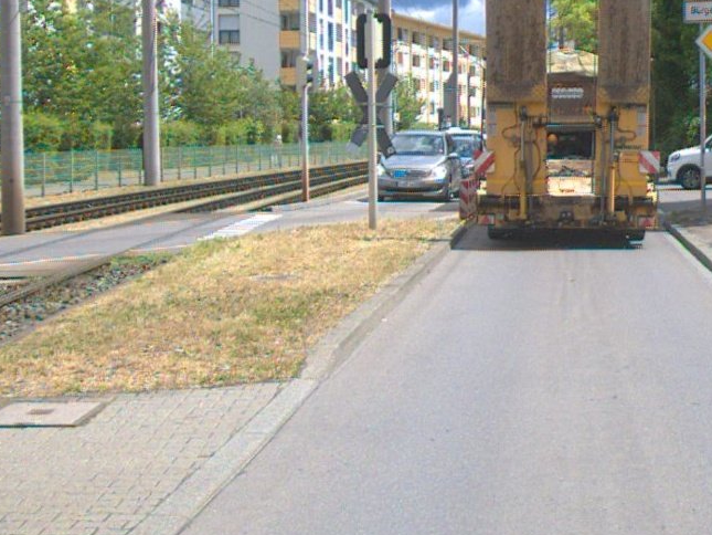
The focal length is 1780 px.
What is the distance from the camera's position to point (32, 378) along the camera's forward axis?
11.0 m

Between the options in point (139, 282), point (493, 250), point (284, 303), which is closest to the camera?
point (284, 303)

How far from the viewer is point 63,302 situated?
16.9 metres

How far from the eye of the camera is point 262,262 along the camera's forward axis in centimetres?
2032

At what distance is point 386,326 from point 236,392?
3.80 metres

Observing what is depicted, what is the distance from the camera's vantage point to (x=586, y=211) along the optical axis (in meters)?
24.3

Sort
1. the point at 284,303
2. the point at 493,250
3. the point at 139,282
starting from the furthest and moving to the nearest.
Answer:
the point at 493,250 → the point at 139,282 → the point at 284,303

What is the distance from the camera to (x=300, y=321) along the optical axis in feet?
46.0

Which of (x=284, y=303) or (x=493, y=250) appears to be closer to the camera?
(x=284, y=303)

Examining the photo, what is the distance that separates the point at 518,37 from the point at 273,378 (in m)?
13.4

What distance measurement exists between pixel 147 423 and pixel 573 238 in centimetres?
1670

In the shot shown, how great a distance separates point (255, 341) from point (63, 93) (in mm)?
47402

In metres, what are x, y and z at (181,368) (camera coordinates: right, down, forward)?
(-1.06, 0.59, 11.34)

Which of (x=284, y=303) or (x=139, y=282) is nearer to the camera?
(x=284, y=303)

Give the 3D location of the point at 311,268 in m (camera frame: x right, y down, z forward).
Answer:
(-0.47, 0.00, 19.62)

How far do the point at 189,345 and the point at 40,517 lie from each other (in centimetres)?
501

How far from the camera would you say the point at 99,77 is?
6120 cm

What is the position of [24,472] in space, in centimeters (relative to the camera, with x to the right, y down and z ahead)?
(-148, 87, 841)

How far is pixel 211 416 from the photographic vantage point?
391 inches

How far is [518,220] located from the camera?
24.4 metres

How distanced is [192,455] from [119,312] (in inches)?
259

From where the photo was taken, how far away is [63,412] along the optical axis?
32.9 feet
